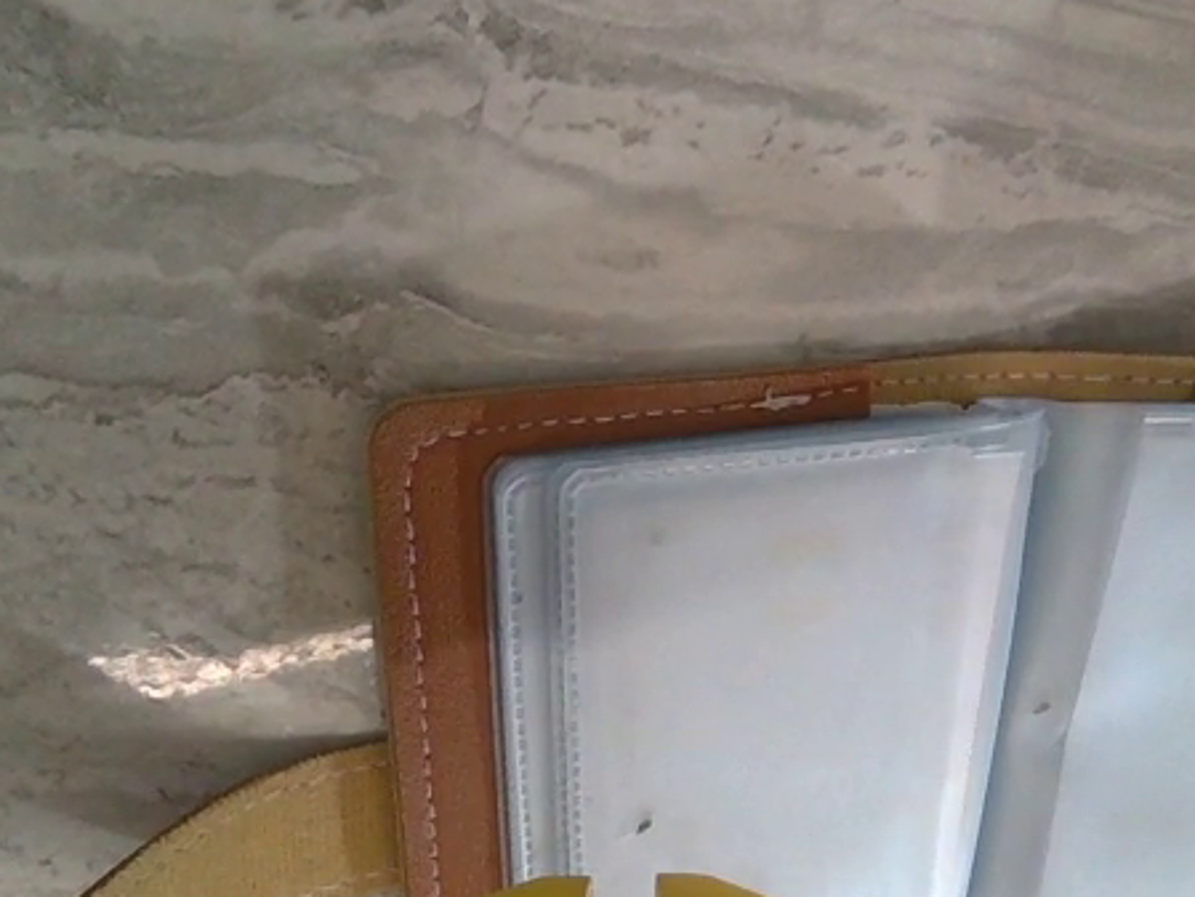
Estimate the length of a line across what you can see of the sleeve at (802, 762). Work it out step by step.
Real size ≈ 6.2 cm
Opposite edges: (503, 776), (992, 754)
Apparent size = √((992 - 503)² + (776 - 754)²) = 489 px
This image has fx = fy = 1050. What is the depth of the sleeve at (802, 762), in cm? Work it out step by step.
Distance from the camera = focal length × real size / apparent size = 1050 × 6.2 / 489 = 13.3 cm
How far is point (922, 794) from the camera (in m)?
0.133
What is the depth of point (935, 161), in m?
0.117
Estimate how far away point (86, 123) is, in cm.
9.0
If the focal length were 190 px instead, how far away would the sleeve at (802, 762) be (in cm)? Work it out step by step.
Distance from the camera = focal length × real size / apparent size = 190 × 6.2 / 489 = 2.4 cm
